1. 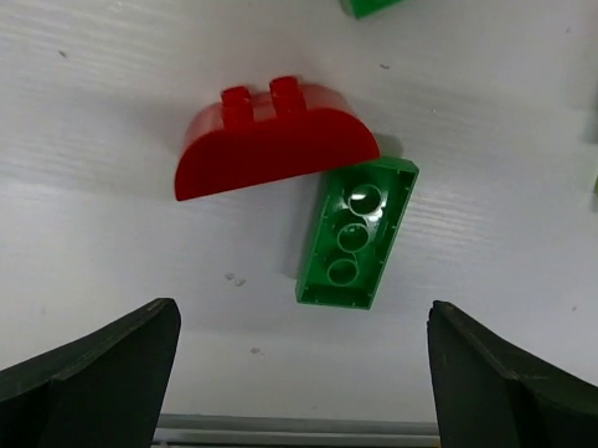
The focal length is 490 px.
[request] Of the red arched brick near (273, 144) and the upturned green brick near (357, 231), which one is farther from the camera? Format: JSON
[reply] {"result": "upturned green brick"}
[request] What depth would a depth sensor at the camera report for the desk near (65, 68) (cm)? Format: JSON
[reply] {"result_cm": 15.7}
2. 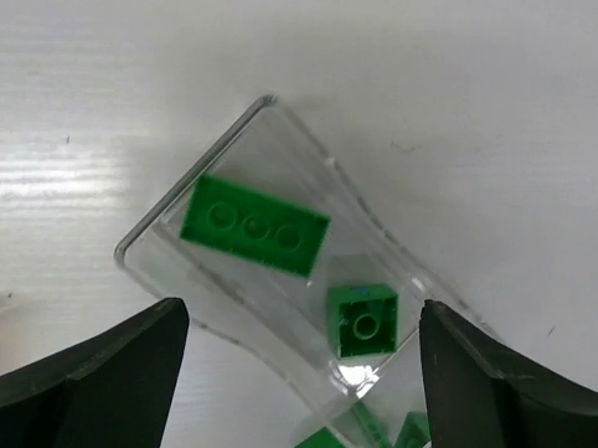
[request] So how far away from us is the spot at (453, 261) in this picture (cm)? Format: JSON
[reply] {"result_cm": 26.8}
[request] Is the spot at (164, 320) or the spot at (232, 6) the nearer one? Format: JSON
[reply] {"result": "spot at (164, 320)"}
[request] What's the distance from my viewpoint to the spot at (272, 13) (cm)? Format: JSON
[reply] {"result_cm": 22.7}
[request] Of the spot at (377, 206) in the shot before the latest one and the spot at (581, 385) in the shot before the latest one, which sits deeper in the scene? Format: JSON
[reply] {"result": "spot at (377, 206) in the shot before the latest one"}
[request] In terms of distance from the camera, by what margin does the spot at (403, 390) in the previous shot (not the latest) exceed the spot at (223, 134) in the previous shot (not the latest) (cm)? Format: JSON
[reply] {"result_cm": 10.6}
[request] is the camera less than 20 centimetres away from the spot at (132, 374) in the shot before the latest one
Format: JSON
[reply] {"result": true}
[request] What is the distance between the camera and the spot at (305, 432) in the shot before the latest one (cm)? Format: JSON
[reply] {"result_cm": 25.4}
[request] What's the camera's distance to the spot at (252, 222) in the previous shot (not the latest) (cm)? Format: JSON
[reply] {"result_cm": 19.0}
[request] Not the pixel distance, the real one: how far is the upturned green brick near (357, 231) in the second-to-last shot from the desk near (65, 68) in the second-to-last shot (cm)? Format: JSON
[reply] {"result_cm": 11.3}
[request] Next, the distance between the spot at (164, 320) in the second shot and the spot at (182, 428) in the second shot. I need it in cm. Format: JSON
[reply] {"result_cm": 14.2}
